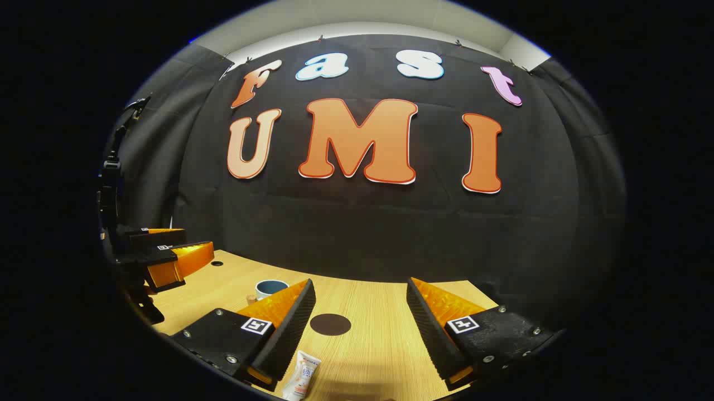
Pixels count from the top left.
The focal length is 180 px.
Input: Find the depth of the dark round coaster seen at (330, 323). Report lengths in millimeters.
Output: Close to 361 millimeters.
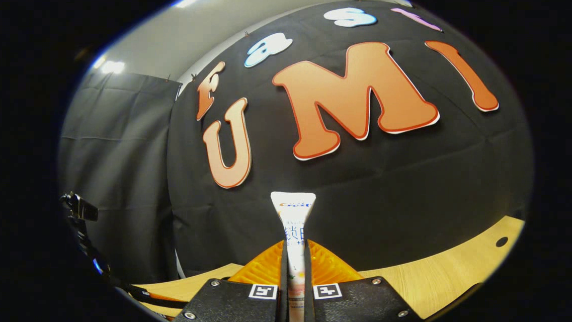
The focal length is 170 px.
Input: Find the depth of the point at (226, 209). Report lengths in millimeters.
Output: Close to 570 millimeters.
